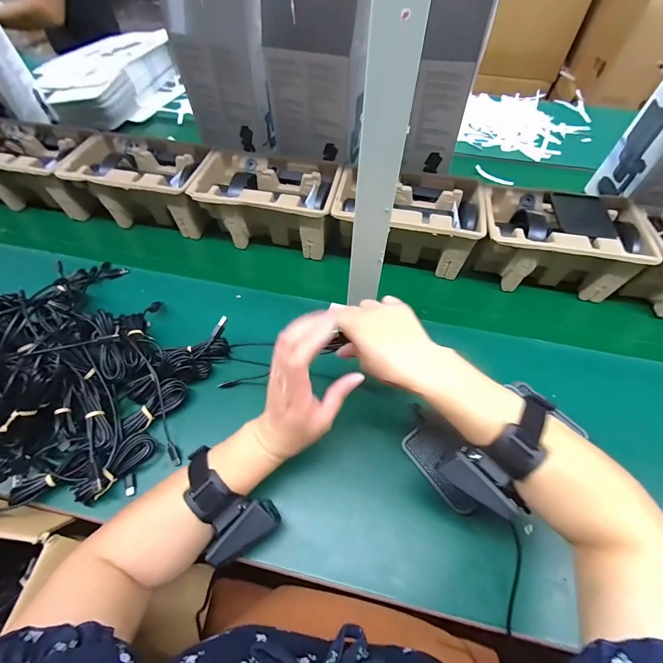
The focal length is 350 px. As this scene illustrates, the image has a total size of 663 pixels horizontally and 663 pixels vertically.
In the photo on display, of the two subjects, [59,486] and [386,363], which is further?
[59,486]

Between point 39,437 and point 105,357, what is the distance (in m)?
0.107

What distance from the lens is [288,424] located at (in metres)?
0.318

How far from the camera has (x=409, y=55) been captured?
25.0 centimetres

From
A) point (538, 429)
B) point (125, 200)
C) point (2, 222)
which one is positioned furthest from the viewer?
point (2, 222)

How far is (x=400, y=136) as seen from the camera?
0.937ft

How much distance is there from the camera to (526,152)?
0.813 meters

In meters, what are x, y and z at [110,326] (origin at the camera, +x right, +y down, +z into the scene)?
(-0.278, -0.006, 0.437)

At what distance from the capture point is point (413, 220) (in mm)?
503

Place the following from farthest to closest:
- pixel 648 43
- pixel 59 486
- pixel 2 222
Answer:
pixel 648 43 > pixel 2 222 > pixel 59 486

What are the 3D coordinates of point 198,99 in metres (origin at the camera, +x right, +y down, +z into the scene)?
(-0.259, -0.451, 0.676)

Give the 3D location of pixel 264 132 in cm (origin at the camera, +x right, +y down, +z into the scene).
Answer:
(-13.6, -40.1, 70.2)

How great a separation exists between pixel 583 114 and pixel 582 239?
0.709m

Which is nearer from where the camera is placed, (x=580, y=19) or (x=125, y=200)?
(x=125, y=200)

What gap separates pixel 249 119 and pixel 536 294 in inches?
24.72

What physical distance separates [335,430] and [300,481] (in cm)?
7.3

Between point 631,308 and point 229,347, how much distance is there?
0.648m

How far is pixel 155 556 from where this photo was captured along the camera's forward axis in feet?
1.017

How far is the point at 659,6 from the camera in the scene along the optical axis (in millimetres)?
1114

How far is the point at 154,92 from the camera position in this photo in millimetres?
938

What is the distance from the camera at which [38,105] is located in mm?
755

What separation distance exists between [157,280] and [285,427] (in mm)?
383

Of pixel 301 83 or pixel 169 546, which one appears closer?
pixel 169 546
